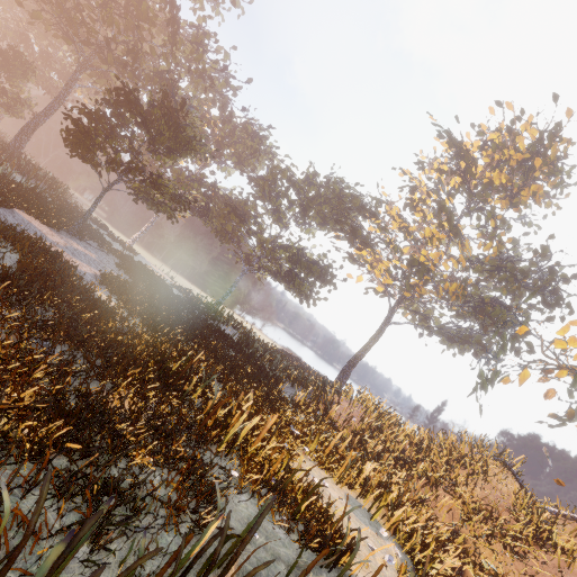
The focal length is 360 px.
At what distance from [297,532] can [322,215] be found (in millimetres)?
32755

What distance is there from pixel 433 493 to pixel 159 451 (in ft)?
47.6

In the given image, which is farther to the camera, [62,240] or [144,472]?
[62,240]

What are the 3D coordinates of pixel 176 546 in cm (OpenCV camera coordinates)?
(-143, 327, 441)

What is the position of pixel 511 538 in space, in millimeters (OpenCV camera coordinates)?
(8726, 9837, 14132)

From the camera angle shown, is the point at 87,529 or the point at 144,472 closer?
the point at 87,529

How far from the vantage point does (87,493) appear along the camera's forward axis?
3.80 metres

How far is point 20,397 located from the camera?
468cm

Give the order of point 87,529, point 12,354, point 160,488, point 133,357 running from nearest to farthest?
point 87,529, point 160,488, point 12,354, point 133,357

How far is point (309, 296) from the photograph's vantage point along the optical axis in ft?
132

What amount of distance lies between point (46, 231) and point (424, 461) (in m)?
20.2

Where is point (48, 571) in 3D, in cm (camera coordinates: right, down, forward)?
(-176, 209, 252)

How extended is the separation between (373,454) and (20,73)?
129 feet

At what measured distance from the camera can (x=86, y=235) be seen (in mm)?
19282

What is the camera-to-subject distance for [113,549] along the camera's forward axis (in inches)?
149

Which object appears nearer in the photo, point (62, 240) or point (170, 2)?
point (62, 240)

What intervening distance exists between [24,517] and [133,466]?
1.97 meters

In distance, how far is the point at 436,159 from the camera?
38.6m

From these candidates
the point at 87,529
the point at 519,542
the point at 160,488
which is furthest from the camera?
the point at 519,542

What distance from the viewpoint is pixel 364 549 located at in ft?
26.8

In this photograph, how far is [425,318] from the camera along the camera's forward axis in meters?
41.0

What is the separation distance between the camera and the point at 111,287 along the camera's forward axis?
1347cm

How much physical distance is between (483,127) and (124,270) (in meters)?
34.7
